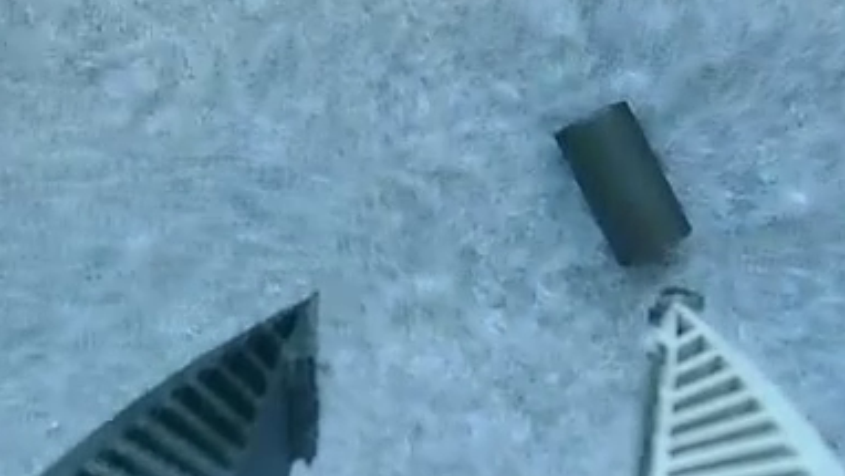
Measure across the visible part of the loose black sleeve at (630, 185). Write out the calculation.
Real size ≈ 1.8 cm
Edge pixels: (588, 207), (663, 169)
Size in the image = √((663 − 588)² + (207 − 169)²) = 84 px
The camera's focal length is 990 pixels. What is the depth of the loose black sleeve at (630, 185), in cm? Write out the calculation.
Depth = focal length × real size ÷ size in the image = 990 × 1.8 ÷ 84 = 21.2 cm
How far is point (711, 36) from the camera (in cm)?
22.7
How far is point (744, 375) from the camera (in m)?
0.10
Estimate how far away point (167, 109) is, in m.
0.25
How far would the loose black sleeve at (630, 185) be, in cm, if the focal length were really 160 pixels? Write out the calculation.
Depth = focal length × real size ÷ size in the image = 160 × 1.8 ÷ 84 = 3.4 cm
